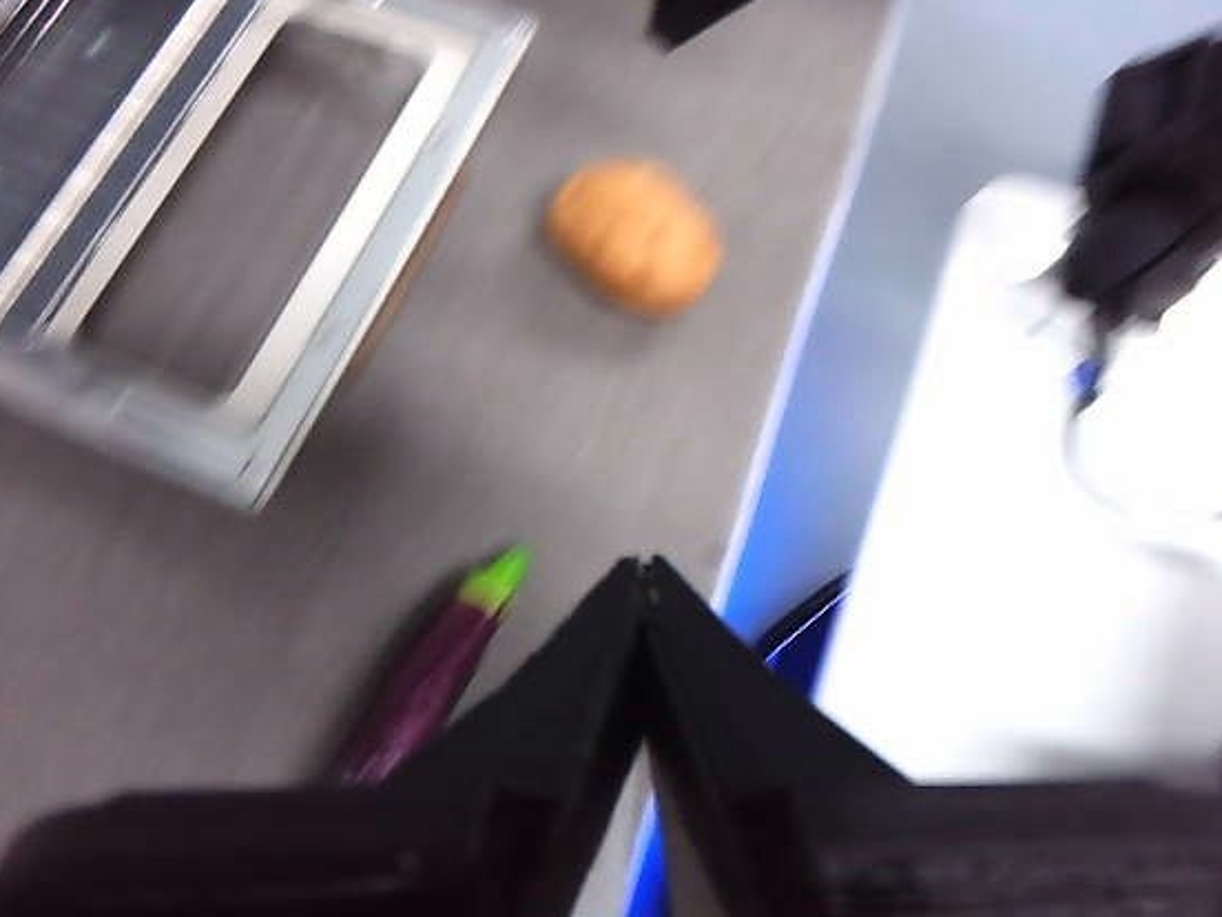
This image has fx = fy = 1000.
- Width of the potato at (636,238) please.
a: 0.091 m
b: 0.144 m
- a
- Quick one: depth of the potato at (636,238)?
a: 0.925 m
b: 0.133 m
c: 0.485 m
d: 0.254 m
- c
